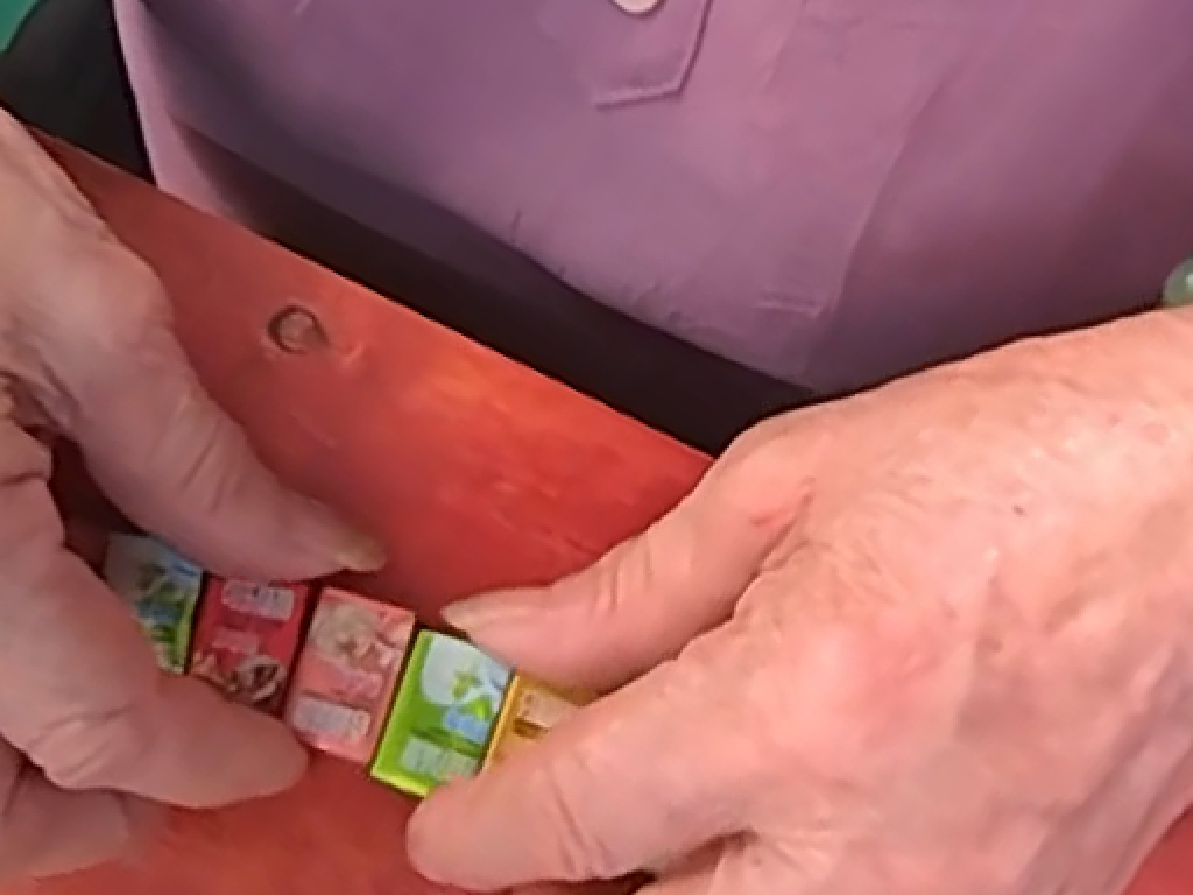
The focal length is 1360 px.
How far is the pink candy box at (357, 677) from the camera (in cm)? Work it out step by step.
Opposite edges: (372, 596), (320, 753)
Real span: about 2.6 cm
Span in pixels = sqrt((372 - 320)^2 + (753 - 596)^2) = 165 px
Depth = focal length * real span / span in pixels = 1360 * 2.6 / 165 = 21.4 cm
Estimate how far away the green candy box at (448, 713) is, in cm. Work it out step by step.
Opposite edges: (469, 642), (414, 797)
Real span: about 2.6 cm
Span in pixels = sqrt((469 - 414)^2 + (797 - 642)^2) = 164 px
Depth = focal length * real span / span in pixels = 1360 * 2.6 / 164 = 21.6 cm
